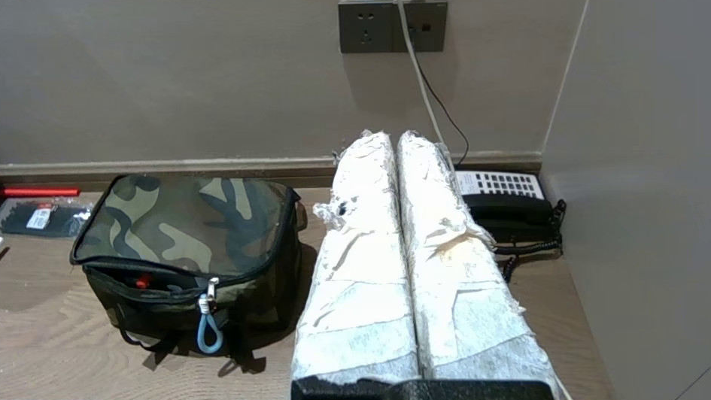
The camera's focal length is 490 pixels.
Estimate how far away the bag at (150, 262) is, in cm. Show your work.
True size ≈ 34.2 cm
Edge pixels: (70, 258), (298, 270)
Size in pixels = √((298 − 70)² + (270 − 258)²) = 228 px
Depth = focal length × true size ÷ size in pixels = 490 × 34.2 ÷ 228 = 73.5 cm
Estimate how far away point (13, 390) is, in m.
0.755
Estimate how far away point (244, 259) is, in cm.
72.4
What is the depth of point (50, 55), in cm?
84.0
